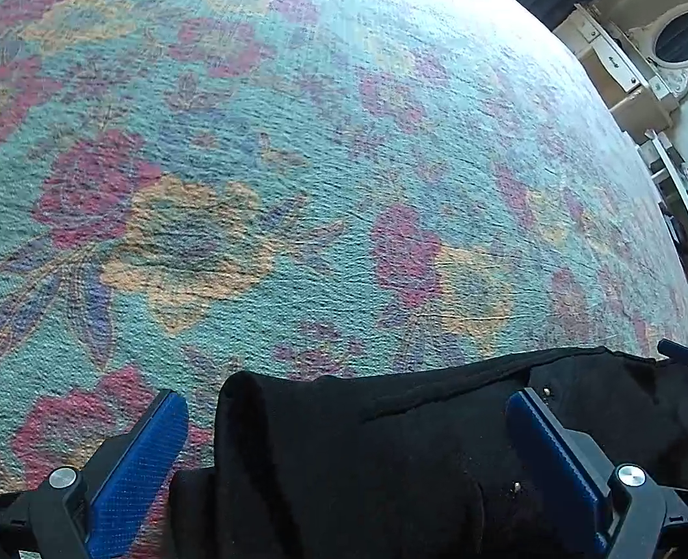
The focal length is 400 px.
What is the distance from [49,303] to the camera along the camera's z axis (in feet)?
0.402

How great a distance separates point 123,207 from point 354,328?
0.121 metres

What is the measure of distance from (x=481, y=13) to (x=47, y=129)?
83.2 centimetres

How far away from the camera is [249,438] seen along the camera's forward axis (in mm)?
132

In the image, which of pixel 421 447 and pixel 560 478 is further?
pixel 421 447

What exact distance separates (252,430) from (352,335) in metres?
0.072

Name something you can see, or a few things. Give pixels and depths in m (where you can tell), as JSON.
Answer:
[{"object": "black pants", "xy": [384, 470]}, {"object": "floral bedspread", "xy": [228, 119], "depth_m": 0.207}]

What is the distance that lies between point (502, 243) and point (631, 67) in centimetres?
248.6

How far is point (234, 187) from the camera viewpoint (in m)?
0.189

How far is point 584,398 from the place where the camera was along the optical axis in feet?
0.798

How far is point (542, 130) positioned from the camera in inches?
19.33

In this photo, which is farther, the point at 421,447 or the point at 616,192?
the point at 616,192

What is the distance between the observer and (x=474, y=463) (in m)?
0.167

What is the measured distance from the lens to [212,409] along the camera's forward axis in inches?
5.56

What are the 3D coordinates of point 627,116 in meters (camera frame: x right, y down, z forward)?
(1.689, -0.980, 1.803)

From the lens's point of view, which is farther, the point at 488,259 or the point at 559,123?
the point at 559,123

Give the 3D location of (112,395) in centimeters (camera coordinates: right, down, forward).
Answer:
(-8.4, 4.2, 12.3)

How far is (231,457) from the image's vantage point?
127 mm
